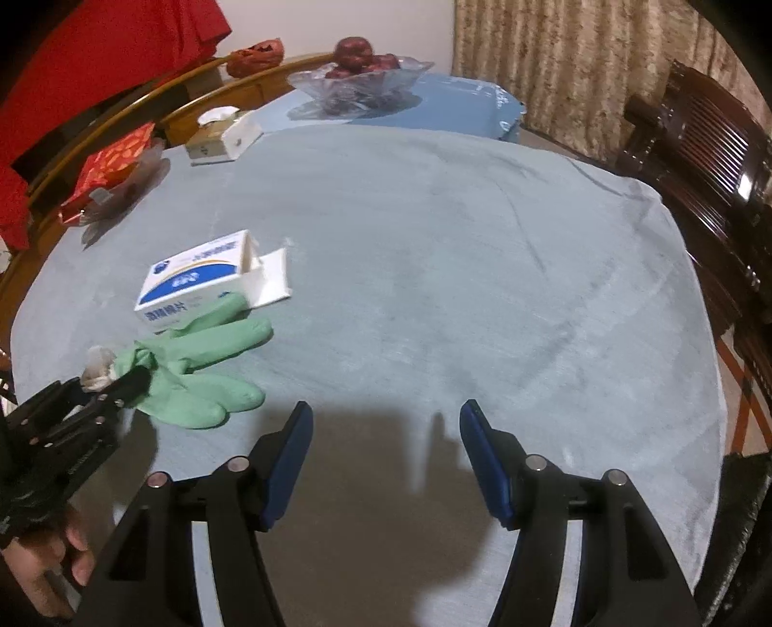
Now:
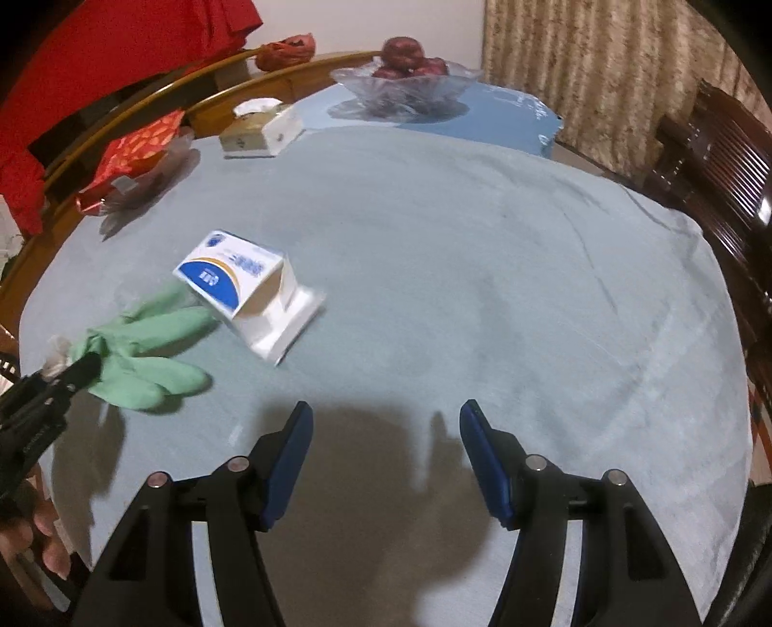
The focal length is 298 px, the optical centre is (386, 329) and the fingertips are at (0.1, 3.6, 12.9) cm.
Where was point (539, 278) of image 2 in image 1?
[460, 247]
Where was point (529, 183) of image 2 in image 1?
[461, 160]
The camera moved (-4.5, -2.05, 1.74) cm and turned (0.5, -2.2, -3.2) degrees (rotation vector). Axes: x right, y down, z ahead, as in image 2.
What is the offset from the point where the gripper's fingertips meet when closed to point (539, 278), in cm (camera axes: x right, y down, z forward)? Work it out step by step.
In image 1: (460, 247)
Lens distortion: too large to triangulate
Depth ≈ 19.7 cm
Right of the camera ≈ 11.3 cm
Down from the camera ≈ -3.7 cm
Offset = (right, down, depth) − fingertips = (11.3, -3.7, 19.7) − (0.1, 3.6, 12.9) = (11.2, -7.3, 6.8) cm
Between the fingers? no
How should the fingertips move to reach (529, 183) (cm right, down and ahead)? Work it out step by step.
In image 1: (461, 160)
Lens distortion: too large to triangulate
Depth ≈ 25.4 cm
Right of the camera ≈ 14.8 cm
Down from the camera ≈ -15.1 cm
Offset = (right, down, depth) − fingertips = (14.8, -15.1, 25.4) − (0.1, 3.6, 12.9) = (14.7, -18.7, 12.5) cm
Between the fingers? no
